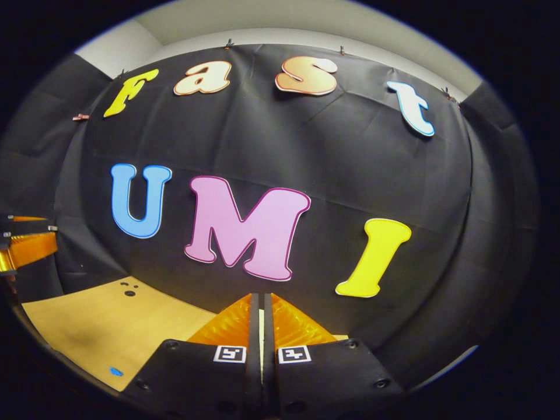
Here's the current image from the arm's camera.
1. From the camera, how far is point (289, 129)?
48.5 centimeters
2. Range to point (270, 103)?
49.0 centimeters
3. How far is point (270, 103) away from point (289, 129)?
12.8 centimeters
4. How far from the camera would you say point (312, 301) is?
51.9 centimeters
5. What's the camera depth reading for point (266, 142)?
48.8 centimeters
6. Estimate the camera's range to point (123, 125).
46.7 centimeters
